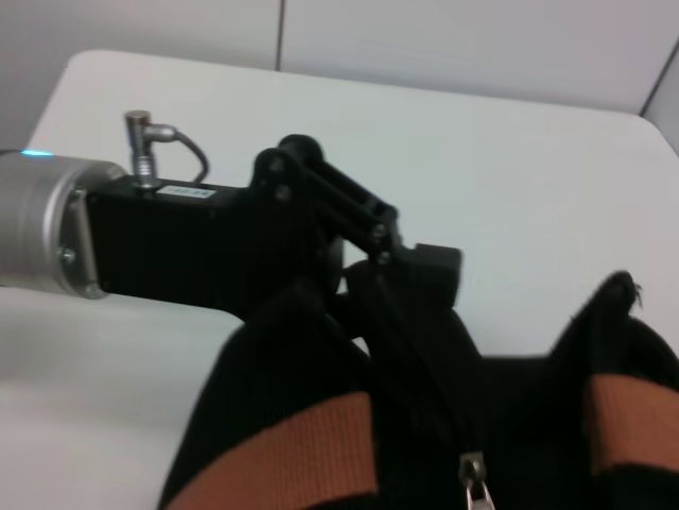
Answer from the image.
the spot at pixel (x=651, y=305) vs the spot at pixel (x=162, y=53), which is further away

The spot at pixel (x=162, y=53).

